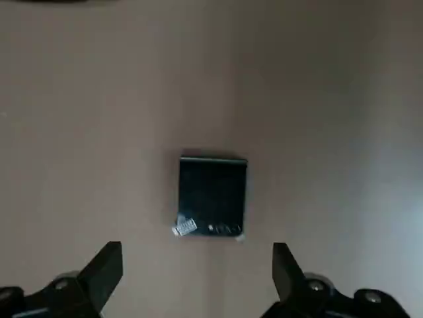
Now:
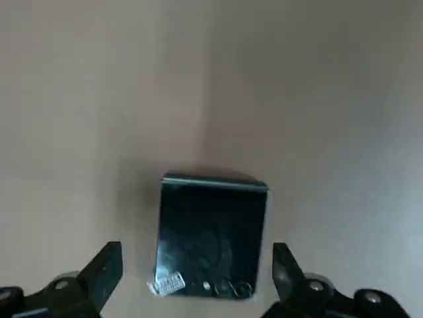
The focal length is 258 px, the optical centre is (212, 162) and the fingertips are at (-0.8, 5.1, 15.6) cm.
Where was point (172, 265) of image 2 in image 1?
[187, 214]
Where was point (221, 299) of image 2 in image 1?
[220, 236]
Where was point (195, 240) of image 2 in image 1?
[203, 198]
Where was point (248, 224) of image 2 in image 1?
[236, 185]
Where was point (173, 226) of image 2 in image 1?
[188, 189]
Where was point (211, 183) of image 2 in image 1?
[211, 159]
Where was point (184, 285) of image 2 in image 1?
[196, 227]
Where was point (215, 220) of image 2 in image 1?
[215, 183]
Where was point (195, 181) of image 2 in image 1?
[201, 159]
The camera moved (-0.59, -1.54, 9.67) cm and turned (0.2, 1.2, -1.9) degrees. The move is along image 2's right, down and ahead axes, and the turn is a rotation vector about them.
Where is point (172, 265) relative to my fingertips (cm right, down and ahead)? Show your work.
Match in image 1: (187, 214)
Lens distortion: small
With the camera's turn undone = (187, 214) rotated by (-0.2, -1.2, 1.9) degrees = (180, 214)
Parallax in y = 214 − 265 = -51 px
Pixels from centre = 214 − 162 = 52 px
Depth = (focal length × move down − pixels from centre × move ahead) / parallax = (258 × (-1.54) − 52 × 9.67) / (-51) = (-397.32 − 502.84) / (-51) = -900.16 / (-51) = 17.7 cm
Right of the camera = (x − centre x) × depth / focal length = (172 − 212) × 17.7 / 258 = -2.7 cm
Down from the camera = (y − centre y) × depth / focal length = (265 − 162) × 17.7 / 258 = 7.1 cm
Offset = (right, down, depth) − fingertips = (-2.7, 7.1, 17.7) − (-0.8, 5.1, 15.6) = (-1.9, 2.0, 2.1) cm
Would the fingertips close on that exact spot? no
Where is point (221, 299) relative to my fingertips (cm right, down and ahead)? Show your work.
Match in image 1: (220, 236)
Lens distortion: small
With the camera's turn undone = (220, 236) rotated by (-0.2, -1.2, 1.9) degrees = (212, 237)
Parallax in y = 237 − 299 = -62 px
Pixels from centre = 237 − 162 = 75 px
Depth = (focal length × move down − pixels from centre × move ahead) / parallax = (258 × (-1.54) − 75 × 9.67) / (-62) = (-397.32 − 725.25) / (-62) = -1122.57 / (-62) = 18.1 cm
Right of the camera = (x − centre x) × depth / focal length = (221 − 212) × 18.1 / 258 = 0.6 cm
Down from the camera = (y − centre y) × depth / focal length = (299 − 162) × 18.1 / 258 = 9.6 cm
Offset = (right, down, depth) − fingertips = (0.6, 9.6, 18.1) − (-0.8, 5.1, 15.6) = (1.4, 4.5, 2.5) cm
Would the fingertips close on that exact spot? no
